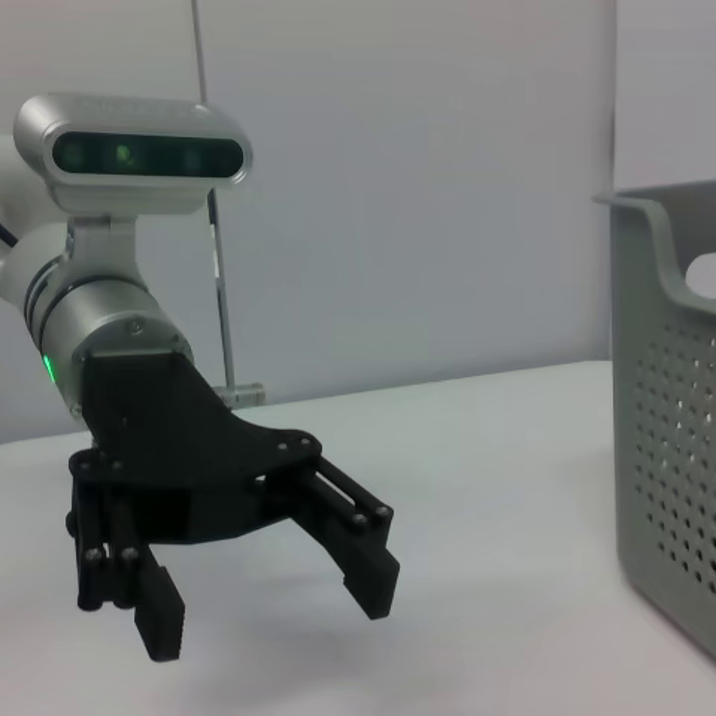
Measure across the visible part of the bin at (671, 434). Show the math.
Real size ~ 20.9 cm
Edges: (656, 188), (656, 607)
Size in the image = 607 - 188 = 419 px
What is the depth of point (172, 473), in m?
0.35
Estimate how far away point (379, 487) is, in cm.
62.9
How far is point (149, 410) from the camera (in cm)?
38.0
